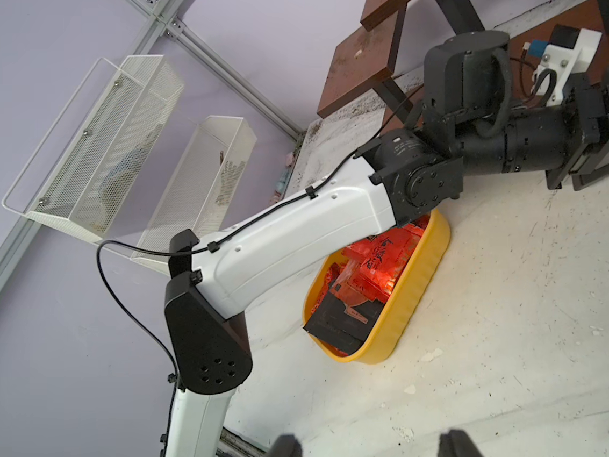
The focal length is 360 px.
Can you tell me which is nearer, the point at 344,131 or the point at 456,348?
the point at 456,348

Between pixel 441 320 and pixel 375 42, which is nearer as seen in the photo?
pixel 441 320

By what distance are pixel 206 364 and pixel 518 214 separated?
1.262 feet

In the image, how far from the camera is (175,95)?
2.491 feet

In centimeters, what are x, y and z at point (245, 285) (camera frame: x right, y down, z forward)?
(-4.9, 4.8, 33.4)

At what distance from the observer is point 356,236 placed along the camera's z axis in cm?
33.3

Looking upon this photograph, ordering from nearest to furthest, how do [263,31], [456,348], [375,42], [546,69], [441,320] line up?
[546,69]
[456,348]
[441,320]
[375,42]
[263,31]

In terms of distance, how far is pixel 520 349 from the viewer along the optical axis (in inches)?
13.62

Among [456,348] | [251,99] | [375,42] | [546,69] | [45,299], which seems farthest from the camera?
[251,99]

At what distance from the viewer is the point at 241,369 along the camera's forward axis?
0.365 meters

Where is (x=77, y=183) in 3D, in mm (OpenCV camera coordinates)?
(-397, -73, 736)

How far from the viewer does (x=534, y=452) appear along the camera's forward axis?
11.76 inches

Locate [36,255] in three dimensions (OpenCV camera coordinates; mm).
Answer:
(-460, 47, 729)

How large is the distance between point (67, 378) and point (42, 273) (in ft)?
0.596

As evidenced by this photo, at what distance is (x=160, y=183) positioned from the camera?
854mm

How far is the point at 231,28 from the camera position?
0.847 meters

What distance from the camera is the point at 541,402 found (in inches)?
12.22

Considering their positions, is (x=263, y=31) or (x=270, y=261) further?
(x=263, y=31)

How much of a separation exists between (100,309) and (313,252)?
602mm

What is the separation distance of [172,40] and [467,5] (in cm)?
69.2

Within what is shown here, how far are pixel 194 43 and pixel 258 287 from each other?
0.752 m

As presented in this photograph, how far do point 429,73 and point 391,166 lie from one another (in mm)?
83

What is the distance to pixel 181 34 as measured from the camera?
893mm
